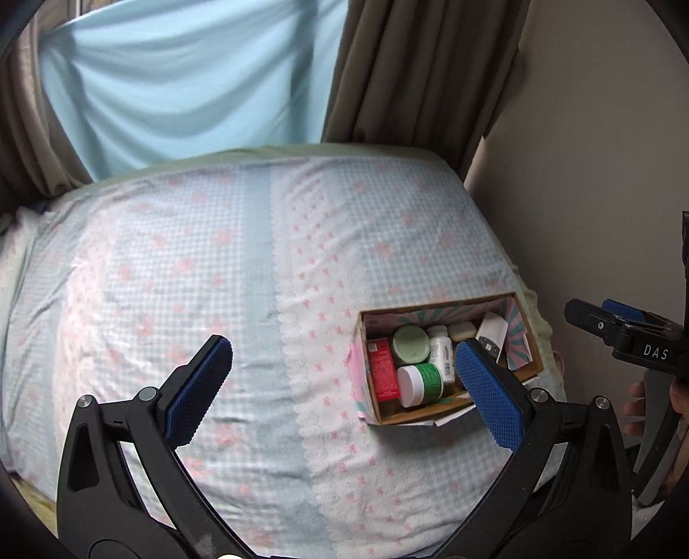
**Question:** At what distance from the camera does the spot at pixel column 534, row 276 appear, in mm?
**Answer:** 705 millimeters

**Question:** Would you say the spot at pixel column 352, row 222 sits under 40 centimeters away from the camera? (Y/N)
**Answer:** N

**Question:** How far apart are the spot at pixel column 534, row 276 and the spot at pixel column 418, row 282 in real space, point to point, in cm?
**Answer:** 48.7 centimeters

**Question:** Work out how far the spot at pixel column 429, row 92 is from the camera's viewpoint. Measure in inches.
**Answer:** 28.7 inches

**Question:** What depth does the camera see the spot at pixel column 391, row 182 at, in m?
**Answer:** 0.713 meters

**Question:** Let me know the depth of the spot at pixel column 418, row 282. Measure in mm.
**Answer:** 544 millimeters

